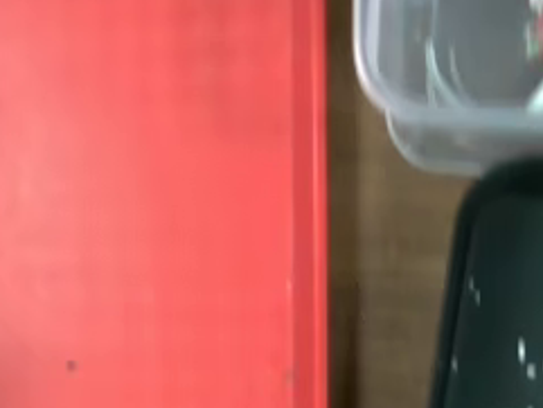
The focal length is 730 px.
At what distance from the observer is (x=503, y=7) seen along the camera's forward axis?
0.975 feet

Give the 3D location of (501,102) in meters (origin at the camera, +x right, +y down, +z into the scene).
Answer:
(0.086, -0.038, 0.293)

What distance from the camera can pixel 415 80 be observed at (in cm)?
29.7

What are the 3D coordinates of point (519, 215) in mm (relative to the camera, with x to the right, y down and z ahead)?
(94, 5, 295)

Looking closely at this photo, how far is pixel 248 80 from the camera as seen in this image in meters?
0.316

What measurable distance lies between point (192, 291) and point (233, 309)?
0.76 inches

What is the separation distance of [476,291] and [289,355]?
7.8 centimetres

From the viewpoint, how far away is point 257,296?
12.18 inches

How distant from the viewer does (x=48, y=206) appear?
12.87 inches

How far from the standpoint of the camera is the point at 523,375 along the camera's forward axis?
0.291m

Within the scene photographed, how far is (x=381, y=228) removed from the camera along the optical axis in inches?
12.02

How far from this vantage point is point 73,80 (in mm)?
329

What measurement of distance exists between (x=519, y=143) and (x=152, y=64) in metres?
0.155

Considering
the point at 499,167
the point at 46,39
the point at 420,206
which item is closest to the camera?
the point at 499,167

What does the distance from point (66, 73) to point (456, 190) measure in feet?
0.580

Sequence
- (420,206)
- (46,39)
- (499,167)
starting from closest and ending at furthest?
(499,167)
(420,206)
(46,39)

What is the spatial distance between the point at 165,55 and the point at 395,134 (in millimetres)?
105

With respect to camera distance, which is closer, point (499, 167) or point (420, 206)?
point (499, 167)

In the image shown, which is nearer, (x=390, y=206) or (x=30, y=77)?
(x=390, y=206)

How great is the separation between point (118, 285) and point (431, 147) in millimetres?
144

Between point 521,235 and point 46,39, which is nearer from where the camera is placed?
point 521,235

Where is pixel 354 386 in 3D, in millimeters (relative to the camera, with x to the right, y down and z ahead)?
(34, 75, 302)

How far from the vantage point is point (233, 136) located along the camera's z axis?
315 mm
